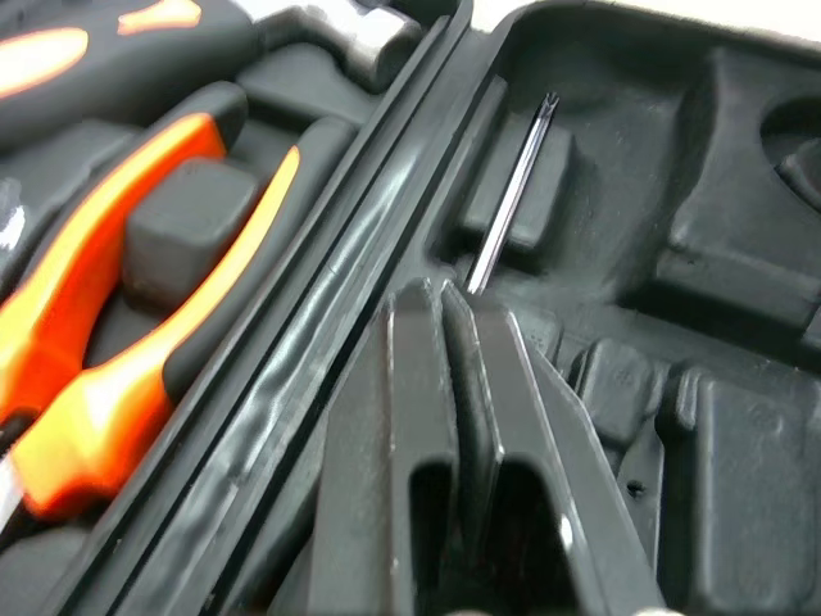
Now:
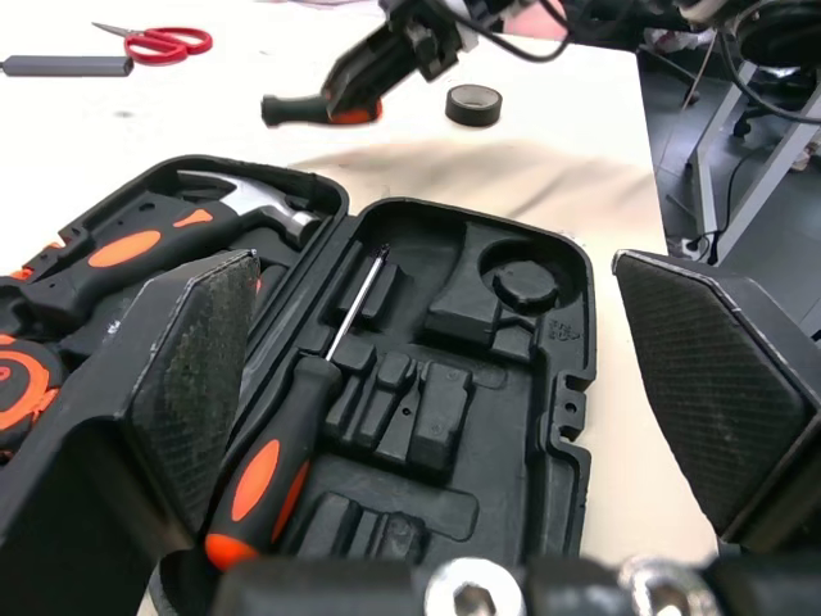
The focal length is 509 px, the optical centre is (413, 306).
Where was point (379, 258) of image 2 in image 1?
[541, 120]
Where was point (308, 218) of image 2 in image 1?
[394, 27]
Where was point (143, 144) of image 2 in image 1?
out of view
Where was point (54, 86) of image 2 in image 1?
out of view
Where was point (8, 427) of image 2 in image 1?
out of view
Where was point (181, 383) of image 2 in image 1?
on the gripper
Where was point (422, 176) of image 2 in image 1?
out of view
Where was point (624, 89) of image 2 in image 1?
out of view
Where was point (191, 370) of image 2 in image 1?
on the gripper
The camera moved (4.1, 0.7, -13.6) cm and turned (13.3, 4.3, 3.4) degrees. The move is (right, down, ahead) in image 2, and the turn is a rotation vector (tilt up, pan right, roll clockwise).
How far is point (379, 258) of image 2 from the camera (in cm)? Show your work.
In image 1: (541, 120)
Lens distortion: small
With the camera's turn undone = (541, 120) rotated by (-13.3, -4.3, -3.4) degrees = (488, 242)
Parallax in x = 488 - 379 = 109 px
Pixels from centre = 488 - 413 = 75 px
Depth = (focal length * move right - pixels from centre * move ahead) / parallax = (509 * 4.1 - 75 * (-13.6)) / 109 = (2086.9 - (-1020)) / 109 = 3106.9 / 109 = 28.5 cm
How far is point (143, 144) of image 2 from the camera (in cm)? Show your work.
In image 1: out of view, so can't triangulate
Depth by eye ~ 40.3 cm
